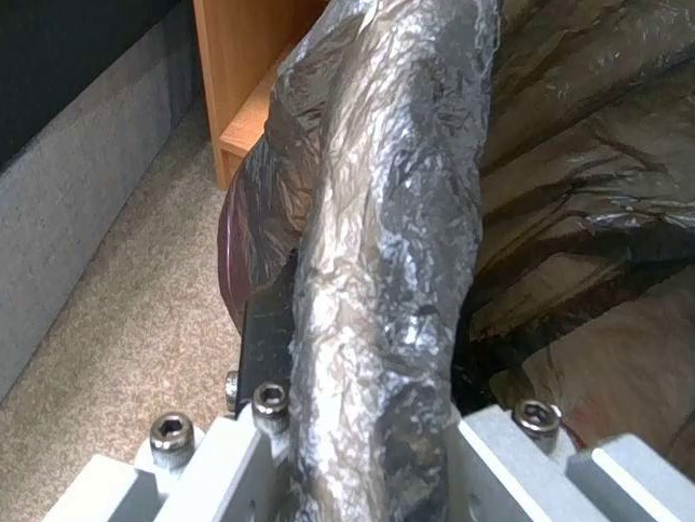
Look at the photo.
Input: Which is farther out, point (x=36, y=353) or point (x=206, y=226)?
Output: point (x=206, y=226)
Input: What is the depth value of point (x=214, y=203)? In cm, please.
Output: 54.7
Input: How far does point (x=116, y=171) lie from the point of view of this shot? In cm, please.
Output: 50.5
